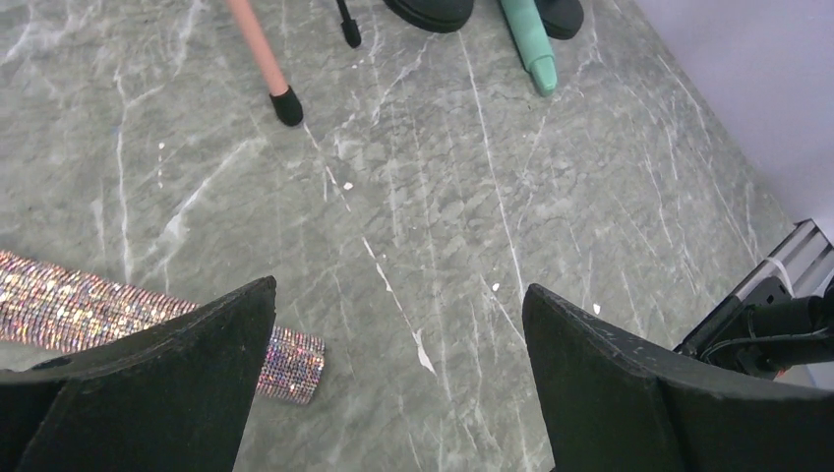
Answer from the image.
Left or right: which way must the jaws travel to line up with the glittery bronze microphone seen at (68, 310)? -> left
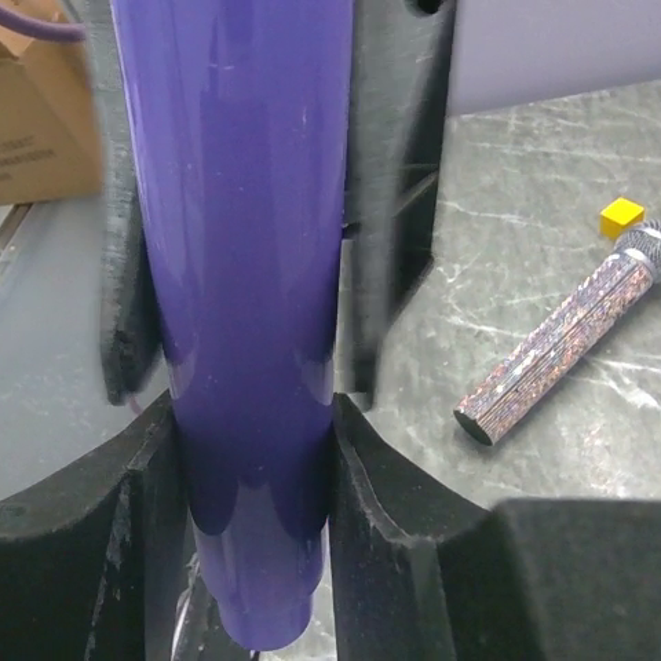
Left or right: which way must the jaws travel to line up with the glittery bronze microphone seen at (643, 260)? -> right
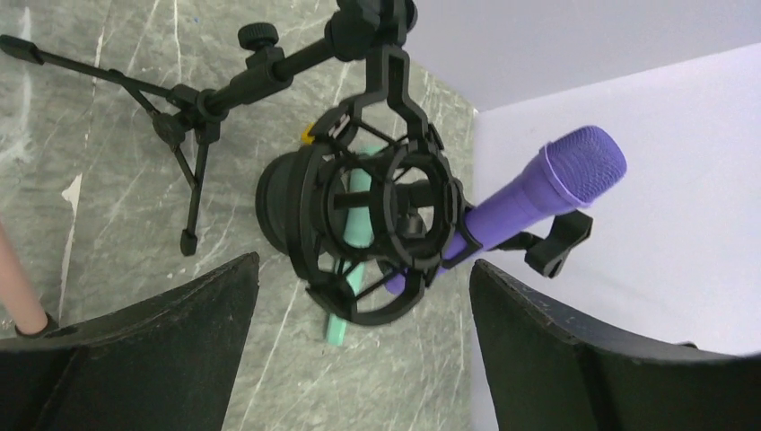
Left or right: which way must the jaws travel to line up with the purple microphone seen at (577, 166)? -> right
